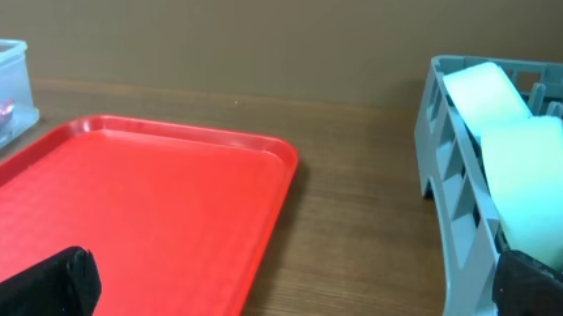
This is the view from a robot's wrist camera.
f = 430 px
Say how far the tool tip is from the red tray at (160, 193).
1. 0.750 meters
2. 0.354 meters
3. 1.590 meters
2
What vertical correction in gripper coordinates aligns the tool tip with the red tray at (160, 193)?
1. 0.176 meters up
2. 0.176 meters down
2
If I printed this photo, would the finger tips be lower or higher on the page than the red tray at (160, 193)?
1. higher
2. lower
2
